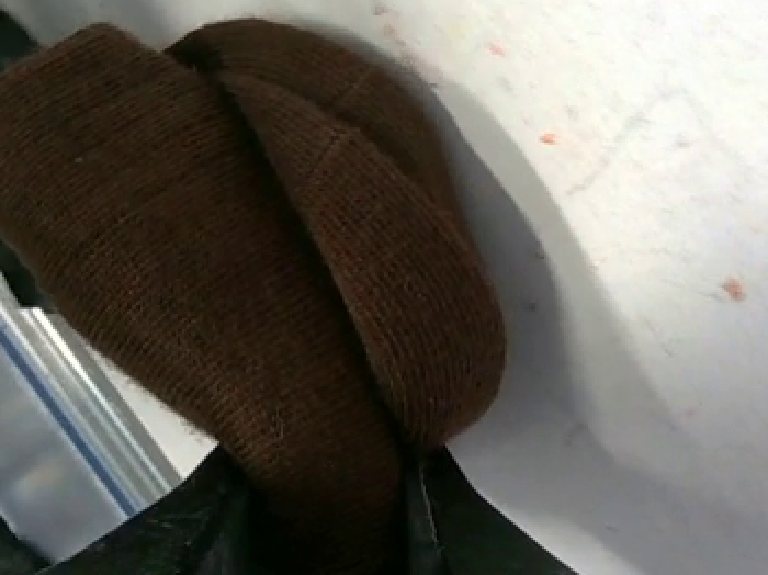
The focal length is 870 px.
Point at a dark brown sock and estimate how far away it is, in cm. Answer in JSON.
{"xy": [231, 207], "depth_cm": 11.2}
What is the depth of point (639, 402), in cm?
11.7
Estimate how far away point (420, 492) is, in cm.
10.6
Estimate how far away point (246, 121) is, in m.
0.114
